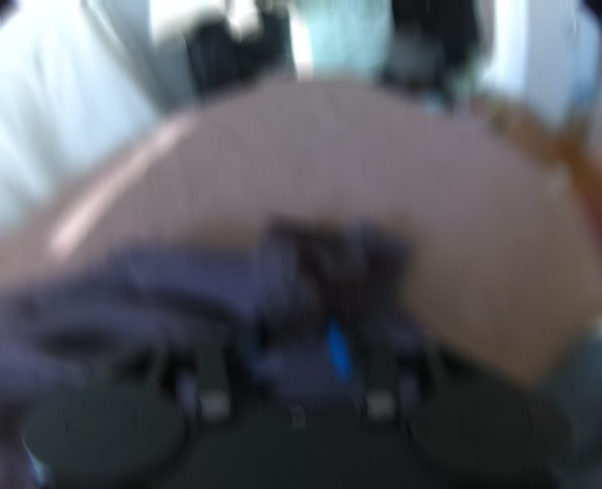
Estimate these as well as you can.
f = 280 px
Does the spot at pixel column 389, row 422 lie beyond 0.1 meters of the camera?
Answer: no
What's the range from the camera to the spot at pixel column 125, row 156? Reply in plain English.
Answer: It's roughly 0.459 meters from the lens.
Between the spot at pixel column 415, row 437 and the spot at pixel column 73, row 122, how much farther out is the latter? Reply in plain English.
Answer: Close to 0.488 meters.
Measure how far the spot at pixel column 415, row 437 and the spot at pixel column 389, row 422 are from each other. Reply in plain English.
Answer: Around 0.008 meters, point to point.
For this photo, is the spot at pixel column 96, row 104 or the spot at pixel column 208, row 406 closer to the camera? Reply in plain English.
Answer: That's the spot at pixel column 208, row 406.
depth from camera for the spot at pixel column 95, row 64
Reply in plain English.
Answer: I'd say 0.484 meters.
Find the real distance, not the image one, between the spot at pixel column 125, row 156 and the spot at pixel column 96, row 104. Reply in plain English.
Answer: It comes to 0.327 meters.
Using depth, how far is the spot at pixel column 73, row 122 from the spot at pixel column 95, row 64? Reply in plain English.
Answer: roughly 0.180 meters
